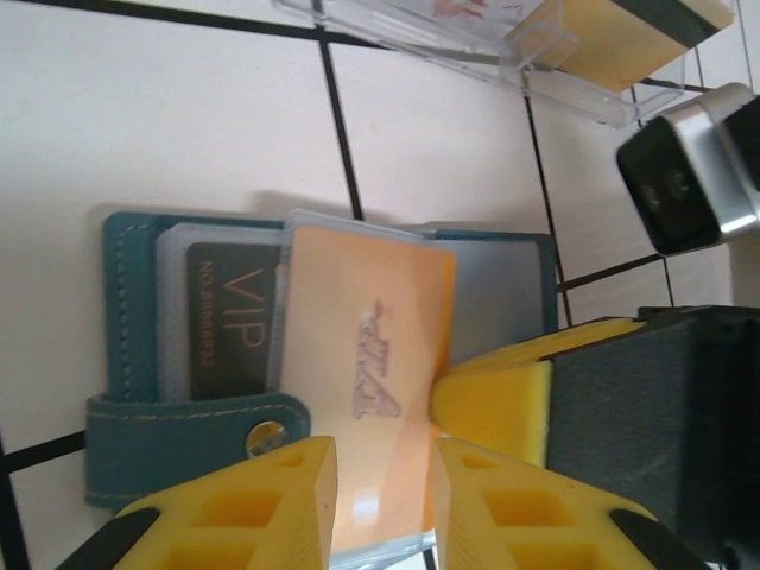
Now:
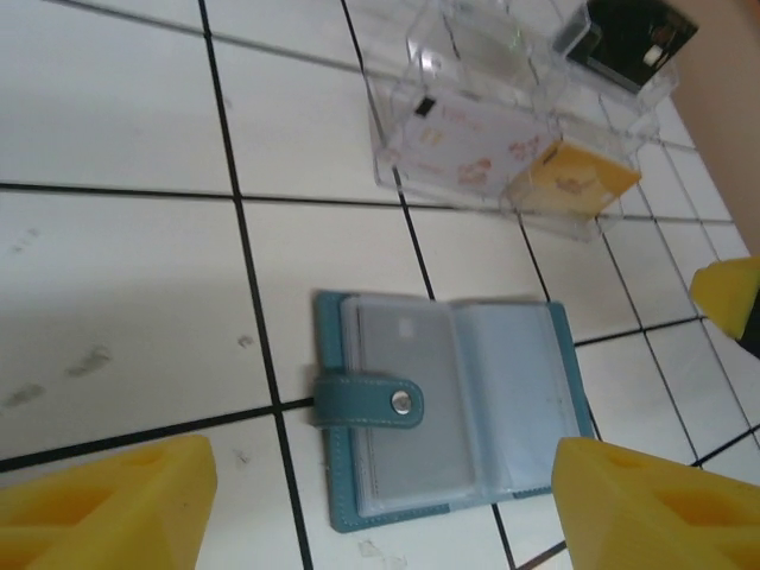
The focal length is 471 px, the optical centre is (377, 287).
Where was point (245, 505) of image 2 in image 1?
out of view
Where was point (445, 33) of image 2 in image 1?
out of view
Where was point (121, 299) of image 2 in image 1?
out of view
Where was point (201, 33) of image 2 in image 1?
out of view
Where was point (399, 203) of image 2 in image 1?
[312, 29]
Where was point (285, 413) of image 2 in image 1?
[18, 476]
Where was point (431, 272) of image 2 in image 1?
[362, 169]
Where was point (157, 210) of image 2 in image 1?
out of view
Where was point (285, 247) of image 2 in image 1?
[32, 111]
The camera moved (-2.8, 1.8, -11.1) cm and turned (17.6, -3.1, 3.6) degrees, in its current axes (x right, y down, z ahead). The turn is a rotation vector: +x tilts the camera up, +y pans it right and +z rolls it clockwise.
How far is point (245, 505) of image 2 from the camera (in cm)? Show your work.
In image 1: out of view, so can't triangulate
Depth by eye ~ 17.5 cm
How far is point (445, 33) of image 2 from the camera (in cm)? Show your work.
In image 1: out of view, so can't triangulate
Depth by eye ~ 26.0 cm
